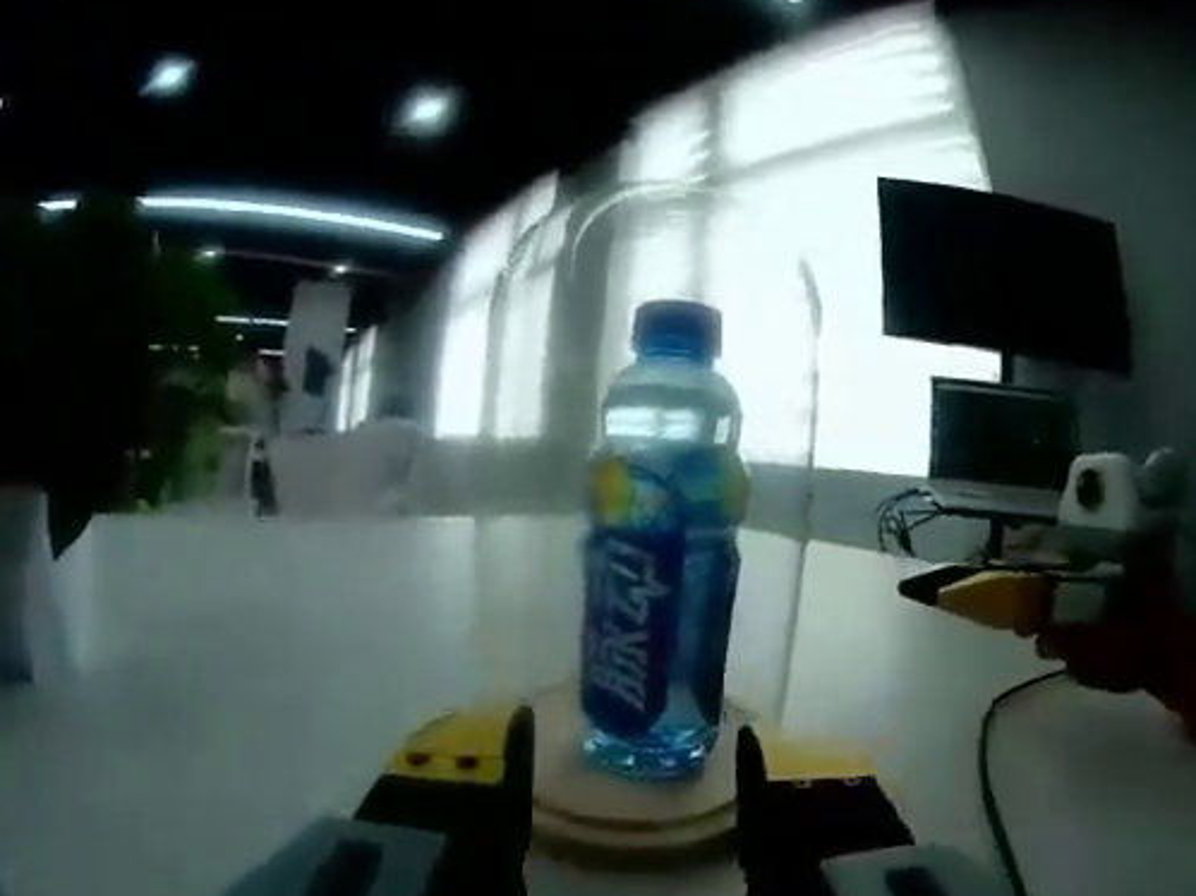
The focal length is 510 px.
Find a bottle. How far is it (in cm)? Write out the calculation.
Location: (665, 470)
Edges: (587, 533), (737, 545)
Apparent size = sqrt((737 - 587)^2 + (545 - 533)^2) = 150 px
Actual size ≈ 6.2 cm
Depth = focal length * actual size / apparent size = 510 * 6.2 / 150 = 21.1 cm
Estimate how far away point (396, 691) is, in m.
0.28
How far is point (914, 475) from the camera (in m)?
1.38
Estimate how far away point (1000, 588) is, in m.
0.19
